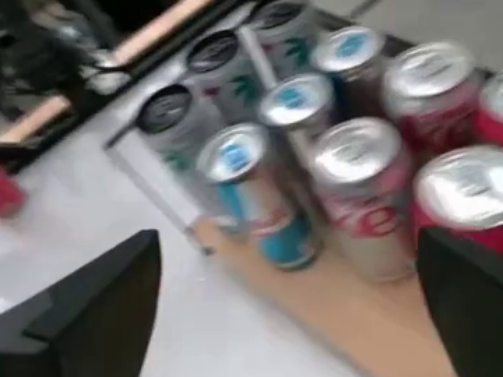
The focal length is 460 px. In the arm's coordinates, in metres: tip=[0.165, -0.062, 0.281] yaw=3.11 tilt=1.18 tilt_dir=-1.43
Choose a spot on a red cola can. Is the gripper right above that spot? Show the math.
Red cola can: at (432, 78)
Where the gripper would land: below the image
Error right in the image ≈ 0.073 m
Error up in the image ≈ 0.192 m
Image right, in the arm's axes = (cos(yaw), sin(yaw)) = (cos(3.11), sin(3.11)) = (-1.000, 0.032)
Image up, in the arm's axes = (-sin(yaw), cos(yaw)) = (-0.032, -1.000)
Move = error right × image right + error up × image up = 0.073 × (-1.000, 0.032) + 0.192 × (-0.032, -1.000) = (-0.079, -0.190) m
New position = tip + move = (0.165, -0.062) + (-0.079, -0.190) = (0.086, -0.252) m
Distance to move = √((-0.079)² + (-0.190)²) = 0.206 m
Lined up (within 0.02 m)? 0.206 ≥ 0.02, so no
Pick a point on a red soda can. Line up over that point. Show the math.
Red soda can: at (478, 200)
Where the gripper would land: below the image
Error right in the image ≈ 0.067 m
Error up in the image ≈ 0.090 m
Image right, in the arm's axes = (cos(yaw), sin(yaw)) = (cos(3.11), sin(3.11)) = (-1.000, 0.032)
Image up, in the arm's axes = (-sin(yaw), cos(yaw)) = (-0.032, -1.000)
Move = error right × image right + error up × image up = 0.067 × (-1.000, 0.032) + 0.090 × (-0.032, -1.000) = (-0.070, -0.088) m
New position = tip + move = (0.165, -0.062) + (-0.070, -0.088) = (0.095, -0.150) m
Distance to move = √((-0.070)² + (-0.088)²) = 0.112 m
Lined up already (within 0.02 m)? 0.112 ≥ 0.02, so no
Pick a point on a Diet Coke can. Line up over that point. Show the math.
Diet Coke can: at (359, 164)
Where the gripper would land: below the image
Error right in the image ≈ 0.014 m
Error up in the image ≈ 0.140 m
Image right, in the arm's axes = (cos(yaw), sin(yaw)) = (cos(3.11), sin(3.11)) = (-1.000, 0.032)
Image up, in the arm's axes = (-sin(yaw), cos(yaw)) = (-0.032, -1.000)
Move = error right × image right + error up × image up = 0.014 × (-1.000, 0.032) + 0.140 × (-0.032, -1.000) = (-0.018, -0.140) m
New position = tip + move = (0.165, -0.062) + (-0.018, -0.140) = (0.147, -0.202) m
Distance to move = √((-0.018)² + (-0.140)²) = 0.141 m
Lined up already (within 0.02 m)? 0.141 ≥ 0.02, so no
